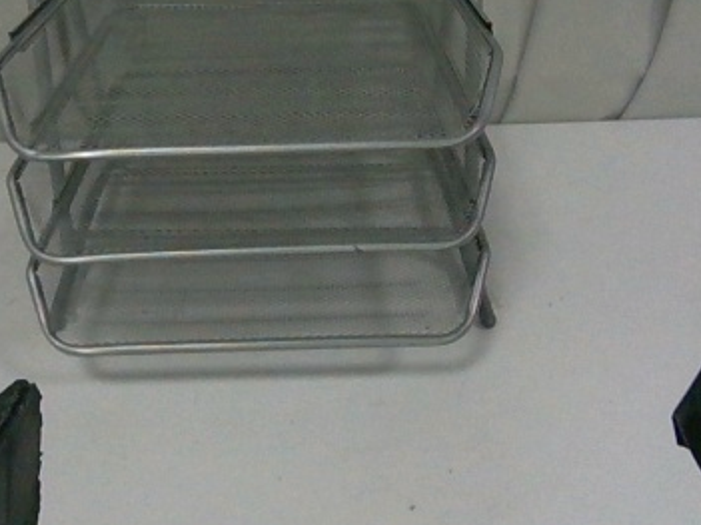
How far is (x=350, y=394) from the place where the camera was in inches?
18.77

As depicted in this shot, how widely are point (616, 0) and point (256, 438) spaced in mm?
500

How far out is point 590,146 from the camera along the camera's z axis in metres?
0.739

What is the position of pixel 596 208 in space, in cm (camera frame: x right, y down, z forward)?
(19.4, -4.4, 65.4)

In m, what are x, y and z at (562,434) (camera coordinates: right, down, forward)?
(0.115, 0.094, 0.458)

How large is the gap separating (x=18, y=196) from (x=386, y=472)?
0.243 metres

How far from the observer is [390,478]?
427mm

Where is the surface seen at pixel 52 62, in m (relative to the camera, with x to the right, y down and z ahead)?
(-0.181, -0.121, 0.461)

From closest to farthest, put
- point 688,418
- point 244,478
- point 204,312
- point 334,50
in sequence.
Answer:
point 688,418
point 244,478
point 204,312
point 334,50

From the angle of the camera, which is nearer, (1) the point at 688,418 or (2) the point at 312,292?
(1) the point at 688,418

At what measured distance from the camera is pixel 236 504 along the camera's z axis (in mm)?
406

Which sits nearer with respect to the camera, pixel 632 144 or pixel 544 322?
pixel 544 322

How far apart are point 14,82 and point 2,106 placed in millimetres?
27

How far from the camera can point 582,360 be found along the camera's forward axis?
0.510 metres

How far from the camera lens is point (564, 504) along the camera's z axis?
1.374ft

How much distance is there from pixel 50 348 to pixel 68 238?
0.082m

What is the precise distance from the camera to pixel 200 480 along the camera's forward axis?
41.7cm

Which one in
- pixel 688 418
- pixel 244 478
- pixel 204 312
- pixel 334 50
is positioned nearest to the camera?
pixel 688 418

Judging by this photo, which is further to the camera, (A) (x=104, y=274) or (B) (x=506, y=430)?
(A) (x=104, y=274)

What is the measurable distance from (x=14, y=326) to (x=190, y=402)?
14.1cm

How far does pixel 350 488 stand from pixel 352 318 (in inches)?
5.27

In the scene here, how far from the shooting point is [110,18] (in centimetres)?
60.5

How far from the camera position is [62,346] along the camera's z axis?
44.8 cm
